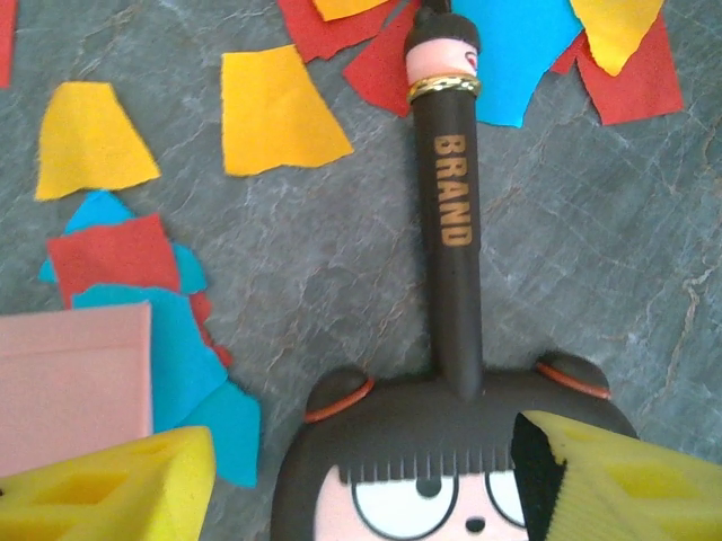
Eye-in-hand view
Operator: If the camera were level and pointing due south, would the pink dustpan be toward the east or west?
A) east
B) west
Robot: A
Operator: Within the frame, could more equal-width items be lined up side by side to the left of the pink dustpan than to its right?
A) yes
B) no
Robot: B
